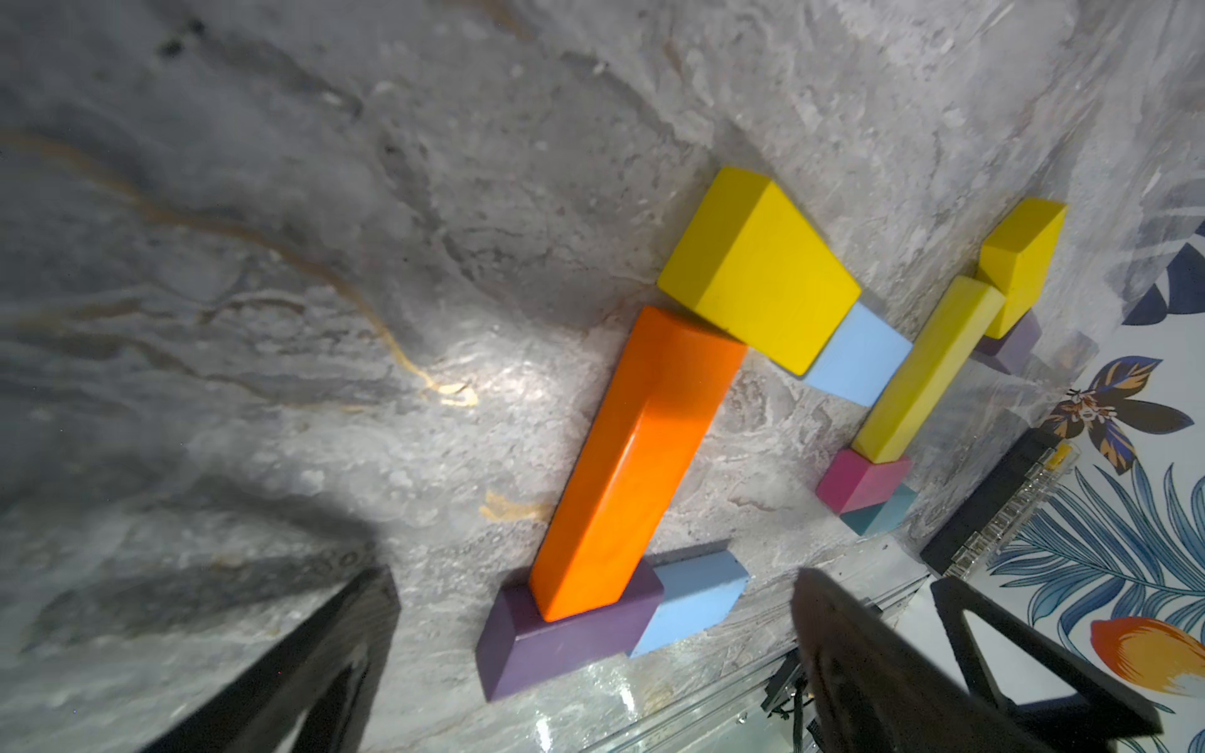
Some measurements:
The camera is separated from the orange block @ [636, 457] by 10.9cm.
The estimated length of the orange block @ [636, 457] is 9.3cm.
